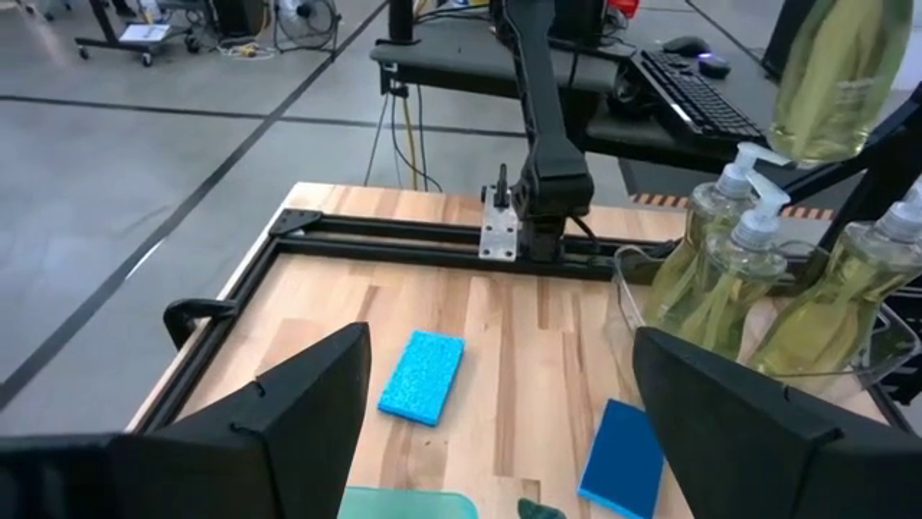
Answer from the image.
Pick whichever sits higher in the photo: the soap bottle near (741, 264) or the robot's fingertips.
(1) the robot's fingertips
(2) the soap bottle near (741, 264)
(2)

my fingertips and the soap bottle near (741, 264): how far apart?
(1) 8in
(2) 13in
(2)

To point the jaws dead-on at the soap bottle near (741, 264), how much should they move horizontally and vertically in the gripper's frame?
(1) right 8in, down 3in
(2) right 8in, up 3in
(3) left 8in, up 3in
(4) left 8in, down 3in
(1)

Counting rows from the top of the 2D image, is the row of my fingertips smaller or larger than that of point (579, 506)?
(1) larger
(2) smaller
(2)

